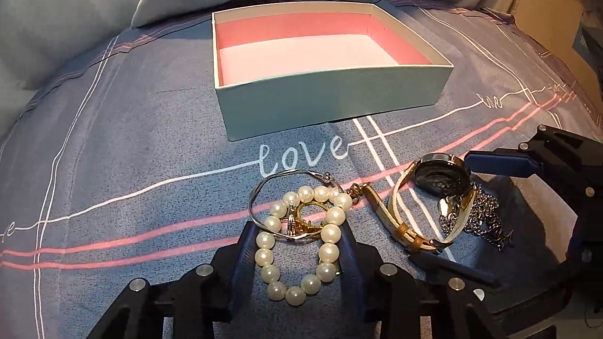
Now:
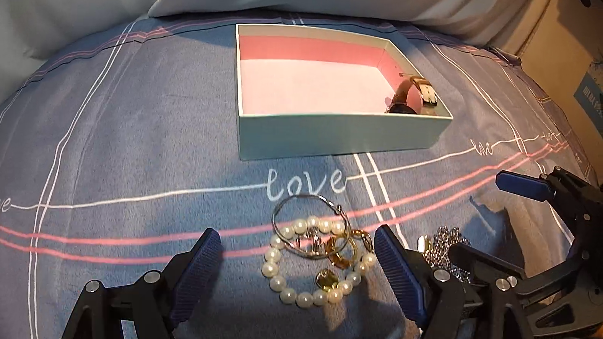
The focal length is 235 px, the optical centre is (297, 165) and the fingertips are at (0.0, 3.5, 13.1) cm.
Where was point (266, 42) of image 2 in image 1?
[245, 25]
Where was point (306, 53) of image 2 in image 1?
[288, 30]
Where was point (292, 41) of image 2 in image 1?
[272, 19]
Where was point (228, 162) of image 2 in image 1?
[217, 144]
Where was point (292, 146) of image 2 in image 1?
[282, 116]
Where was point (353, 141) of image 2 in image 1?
[348, 103]
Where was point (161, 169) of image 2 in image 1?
[148, 162]
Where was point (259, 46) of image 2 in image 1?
[237, 29]
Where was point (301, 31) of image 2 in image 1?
[280, 8]
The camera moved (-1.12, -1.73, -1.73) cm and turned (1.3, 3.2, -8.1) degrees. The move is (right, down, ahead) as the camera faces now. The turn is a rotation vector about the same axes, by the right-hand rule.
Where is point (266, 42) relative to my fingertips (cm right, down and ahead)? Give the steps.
In image 1: (245, 25)
Lens distortion: too large to triangulate
Depth ≈ 24.2 cm
Right of the camera ≈ -3.5 cm
Down from the camera ≈ -14.1 cm
Offset = (right, down, depth) − fingertips = (-3.5, -14.1, 24.2) − (0.0, 3.5, 13.1) = (-3.5, -17.6, 11.1) cm
Is that point where the fingertips would close? no
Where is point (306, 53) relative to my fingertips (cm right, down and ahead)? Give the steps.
In image 1: (288, 30)
Lens distortion: too large to triangulate
Depth ≈ 26.5 cm
Right of the camera ≈ 1.1 cm
Down from the camera ≈ -13.8 cm
Offset = (right, down, depth) − fingertips = (1.1, -13.8, 26.5) − (0.0, 3.5, 13.1) = (1.1, -17.3, 13.4) cm
Is that point where the fingertips would close? no
